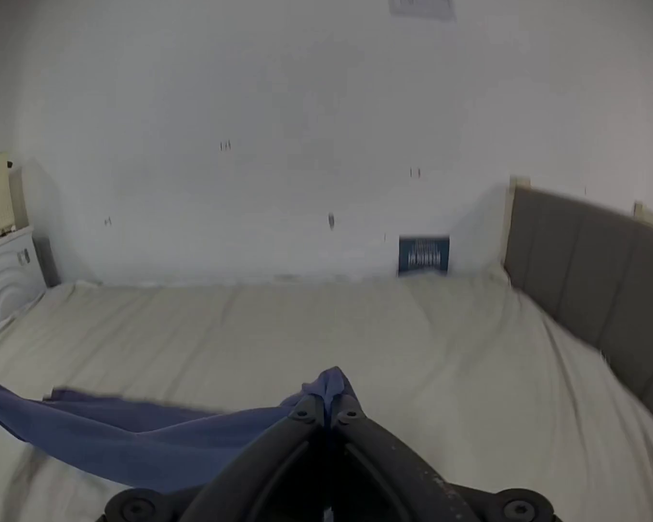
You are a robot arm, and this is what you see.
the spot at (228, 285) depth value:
87.0 cm
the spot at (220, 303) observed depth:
73.9 cm
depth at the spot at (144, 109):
79.1 cm
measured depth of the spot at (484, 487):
21.0 cm
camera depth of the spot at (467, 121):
73.7 cm
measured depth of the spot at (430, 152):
78.9 cm
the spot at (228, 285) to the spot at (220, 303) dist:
13.9 cm
